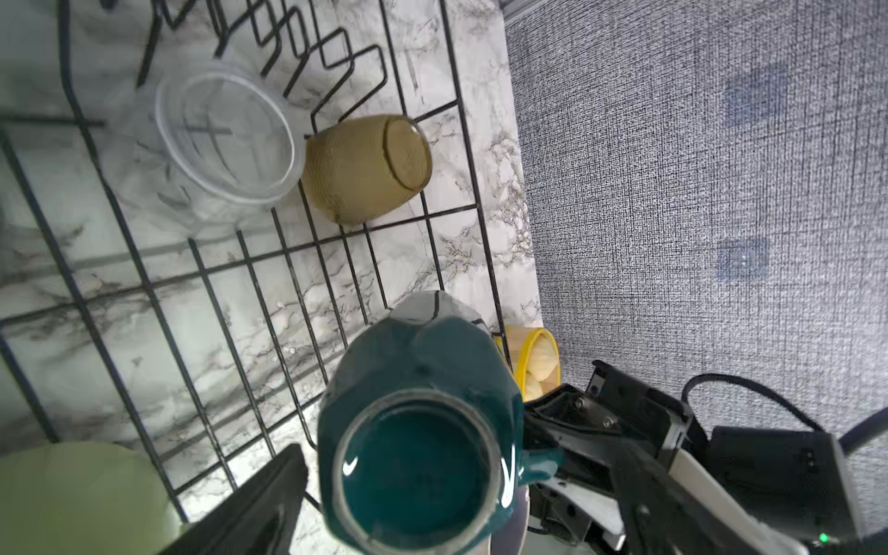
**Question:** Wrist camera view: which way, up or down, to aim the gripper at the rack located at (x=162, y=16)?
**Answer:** In image space, the end effector points at the rack after moving up.

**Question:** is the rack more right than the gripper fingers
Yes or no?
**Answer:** no

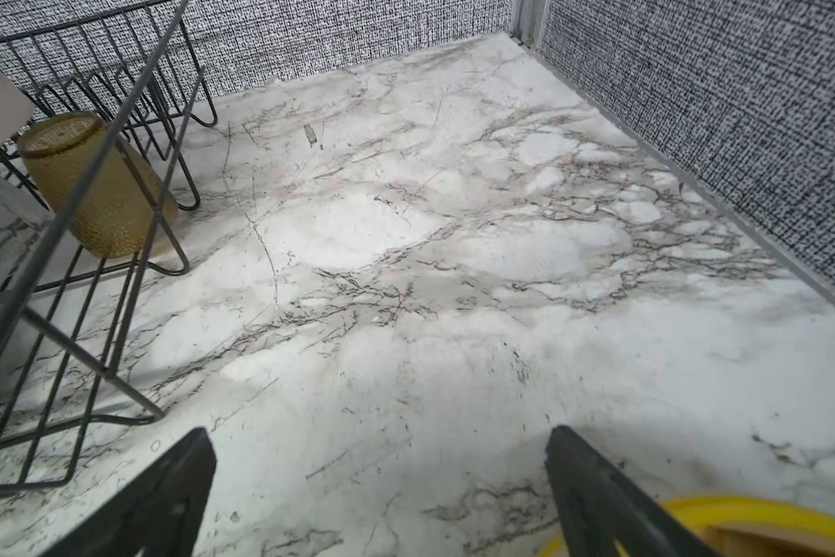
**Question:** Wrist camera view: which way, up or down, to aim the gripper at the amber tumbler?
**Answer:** In image space, the end effector points at the amber tumbler after moving up.

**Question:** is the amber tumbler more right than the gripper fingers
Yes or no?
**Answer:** no

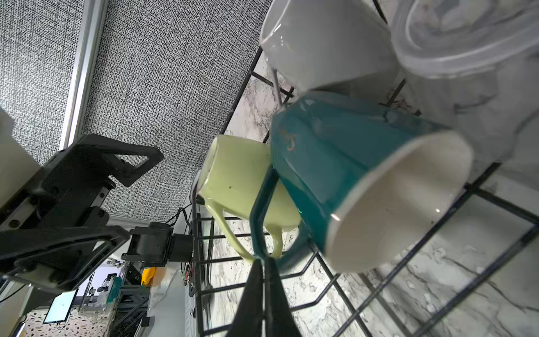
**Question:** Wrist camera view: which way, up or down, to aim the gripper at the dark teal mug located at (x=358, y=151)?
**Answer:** In image space, the end effector points at the dark teal mug located at (x=358, y=151) after moving up.

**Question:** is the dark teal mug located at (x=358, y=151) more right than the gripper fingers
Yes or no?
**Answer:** yes

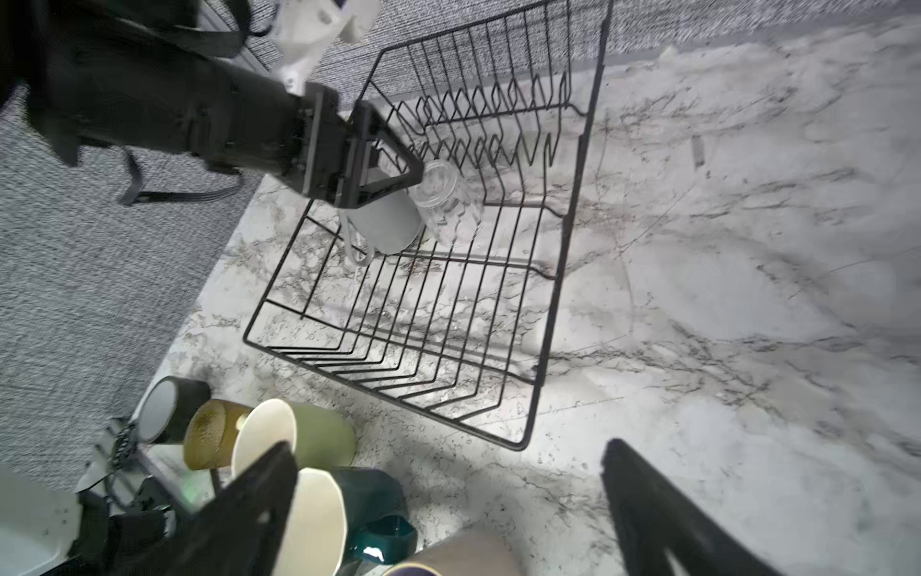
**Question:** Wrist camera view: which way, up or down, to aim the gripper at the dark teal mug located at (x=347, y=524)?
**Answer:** In image space, the end effector points at the dark teal mug located at (x=347, y=524) after moving down.

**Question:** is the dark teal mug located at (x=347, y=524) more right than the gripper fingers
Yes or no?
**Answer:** no

